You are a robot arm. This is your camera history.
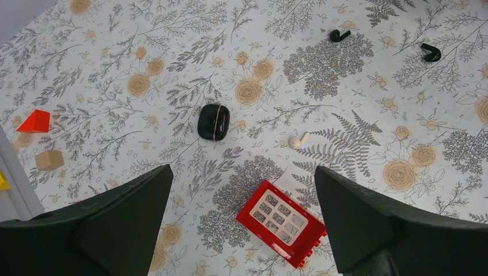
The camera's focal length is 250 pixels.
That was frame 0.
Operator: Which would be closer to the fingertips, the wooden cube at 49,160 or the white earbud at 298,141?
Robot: the white earbud
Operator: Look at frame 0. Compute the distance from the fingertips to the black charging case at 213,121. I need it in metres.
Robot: 0.210 m
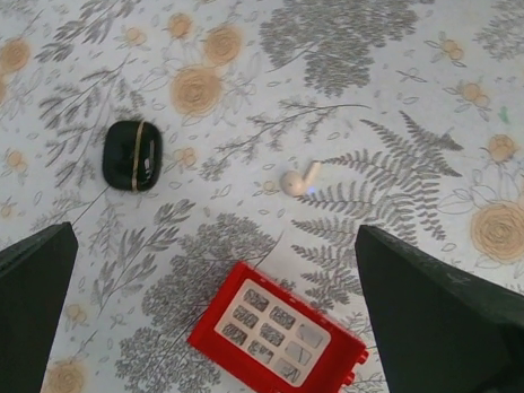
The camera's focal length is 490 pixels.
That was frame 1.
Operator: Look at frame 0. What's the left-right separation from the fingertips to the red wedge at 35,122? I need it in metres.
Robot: left by 0.338 m
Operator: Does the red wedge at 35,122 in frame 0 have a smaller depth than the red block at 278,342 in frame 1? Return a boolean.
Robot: false
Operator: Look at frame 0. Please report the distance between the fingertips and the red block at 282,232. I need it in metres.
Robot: 0.221 m
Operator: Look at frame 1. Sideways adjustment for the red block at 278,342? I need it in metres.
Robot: right by 0.043 m
